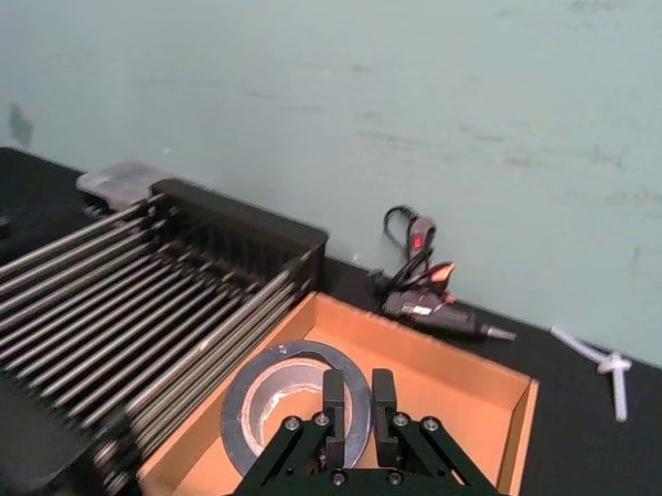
<question>Could you estimate how far pixel (256,287) is from the camera in cm? Roughly is fine. Format: JSON</question>
<answer>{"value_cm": 45}</answer>
<question>Locate the black glue gun and estimate the distance from the camera (cm). Format: JSON</question>
<answer>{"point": [428, 292], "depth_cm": 41}</answer>
<question>What is the depth value of the brown box @ (472,389) in cm? Roughly is fine. Format: JSON</question>
<answer>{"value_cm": 35}</answer>
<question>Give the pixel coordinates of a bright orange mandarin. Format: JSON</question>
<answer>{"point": null}</answer>
<question>Can the camera see the black desk right now? Format: JSON</question>
<answer>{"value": true}</answer>
